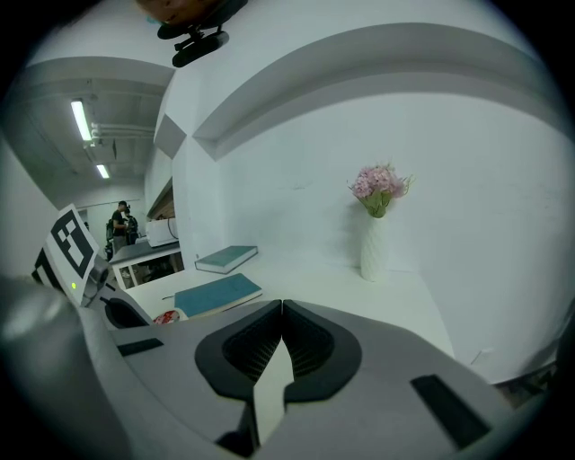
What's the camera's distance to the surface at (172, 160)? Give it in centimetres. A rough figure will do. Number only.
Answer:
78
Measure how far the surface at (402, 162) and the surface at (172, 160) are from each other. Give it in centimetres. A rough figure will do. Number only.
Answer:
134
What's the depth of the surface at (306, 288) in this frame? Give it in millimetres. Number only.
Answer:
332
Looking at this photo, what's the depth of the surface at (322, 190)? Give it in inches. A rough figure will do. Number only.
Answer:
17
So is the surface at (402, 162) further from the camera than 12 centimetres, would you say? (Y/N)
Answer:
Y
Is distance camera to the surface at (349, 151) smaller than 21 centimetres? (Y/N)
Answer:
N
